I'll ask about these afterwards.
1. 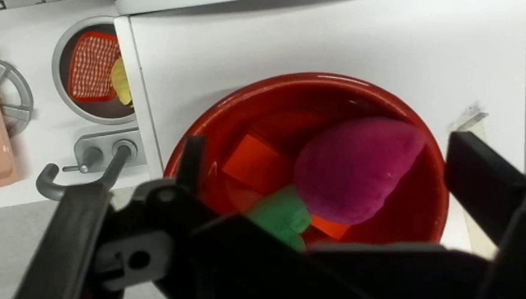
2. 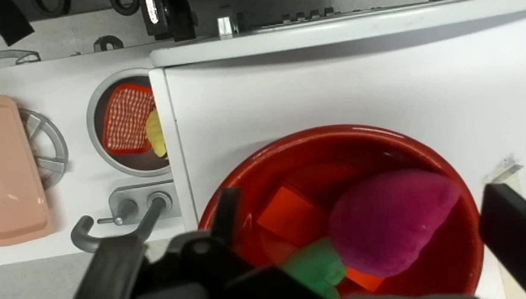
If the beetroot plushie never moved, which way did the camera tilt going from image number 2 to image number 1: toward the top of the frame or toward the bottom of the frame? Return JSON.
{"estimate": "toward the bottom of the frame"}

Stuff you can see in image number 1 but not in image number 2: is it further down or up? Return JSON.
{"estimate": "down"}

